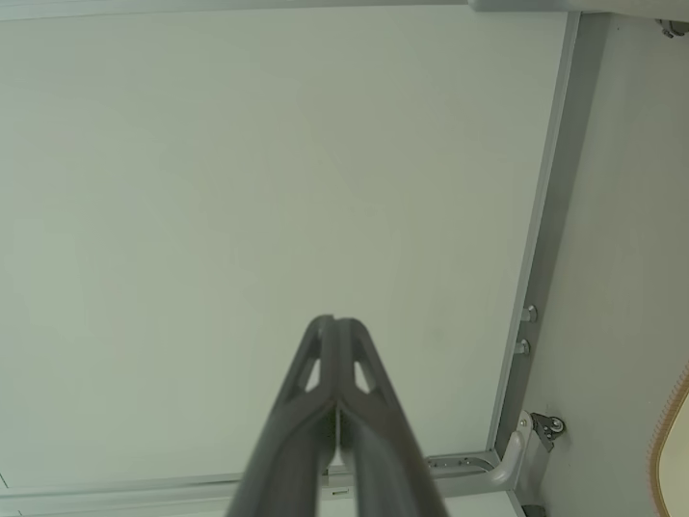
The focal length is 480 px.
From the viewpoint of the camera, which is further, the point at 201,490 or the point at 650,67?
the point at 201,490

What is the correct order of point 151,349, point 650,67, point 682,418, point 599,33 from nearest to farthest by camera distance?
point 682,418 < point 650,67 < point 599,33 < point 151,349

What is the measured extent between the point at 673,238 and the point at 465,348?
444 millimetres

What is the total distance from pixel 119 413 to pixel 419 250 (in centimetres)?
71.0

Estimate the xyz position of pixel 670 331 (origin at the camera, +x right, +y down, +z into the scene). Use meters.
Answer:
(0.445, 0.100, 0.653)

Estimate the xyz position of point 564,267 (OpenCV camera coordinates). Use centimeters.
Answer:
(41.4, 1.9, 91.1)

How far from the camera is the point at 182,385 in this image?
3.092 ft

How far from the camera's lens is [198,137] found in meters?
0.756

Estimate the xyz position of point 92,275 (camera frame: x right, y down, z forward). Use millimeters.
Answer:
(-454, 30, 822)

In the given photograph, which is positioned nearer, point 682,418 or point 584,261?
point 682,418

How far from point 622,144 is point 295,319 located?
0.615 meters

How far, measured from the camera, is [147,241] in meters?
0.811

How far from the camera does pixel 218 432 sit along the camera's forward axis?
100.4 centimetres

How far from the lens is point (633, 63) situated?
708mm

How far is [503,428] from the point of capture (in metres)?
1.107

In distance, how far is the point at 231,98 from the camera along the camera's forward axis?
73.9 centimetres

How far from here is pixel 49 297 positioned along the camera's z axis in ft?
2.719

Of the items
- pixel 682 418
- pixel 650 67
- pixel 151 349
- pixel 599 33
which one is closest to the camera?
pixel 682 418

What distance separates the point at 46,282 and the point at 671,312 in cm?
99.7

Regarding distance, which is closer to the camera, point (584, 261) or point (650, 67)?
point (650, 67)

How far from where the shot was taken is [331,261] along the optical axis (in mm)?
871

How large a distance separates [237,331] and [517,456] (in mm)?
624

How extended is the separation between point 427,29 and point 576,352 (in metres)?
0.614
